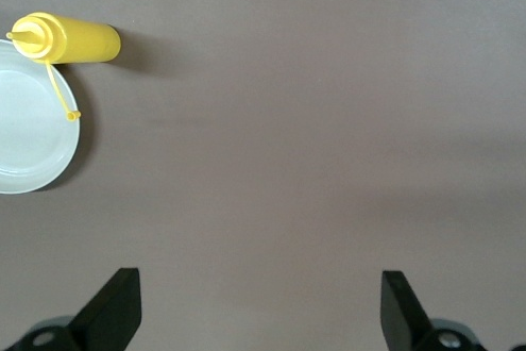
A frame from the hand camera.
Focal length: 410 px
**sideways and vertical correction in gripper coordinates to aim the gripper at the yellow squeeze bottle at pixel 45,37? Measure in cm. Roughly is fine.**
left by 21, up by 12

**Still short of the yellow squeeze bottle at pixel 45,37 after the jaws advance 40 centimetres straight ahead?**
Nope.

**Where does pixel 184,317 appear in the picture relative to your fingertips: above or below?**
Below.

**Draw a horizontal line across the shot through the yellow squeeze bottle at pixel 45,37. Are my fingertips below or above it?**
Below.

